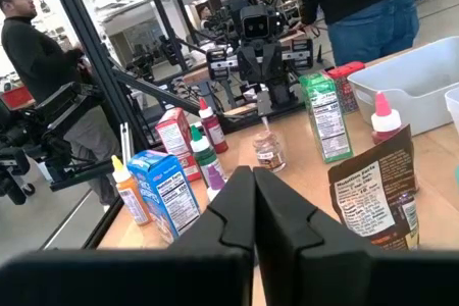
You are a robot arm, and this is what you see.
Please estimate how far the green box near 318,86 lies ahead of the gripper tips along its pointing axis. Use metres.
=> Approximately 0.347 metres.
How far do I shift left or right to line up with the green box near 318,86 (metres)?
=> Around 0.120 metres to the right.
